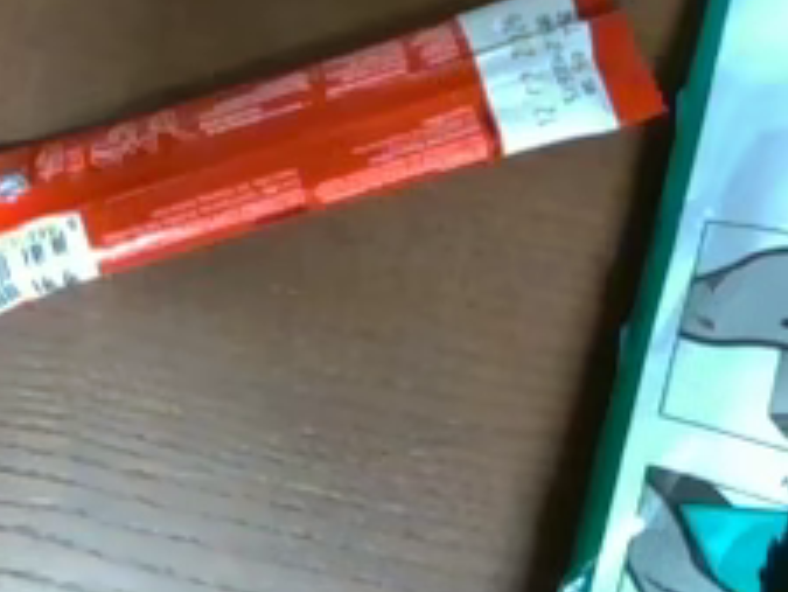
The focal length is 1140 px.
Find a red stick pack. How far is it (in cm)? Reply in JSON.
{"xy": [271, 148], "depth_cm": 22.9}
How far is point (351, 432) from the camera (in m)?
0.232
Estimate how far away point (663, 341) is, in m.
0.210
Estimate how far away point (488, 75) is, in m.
0.229
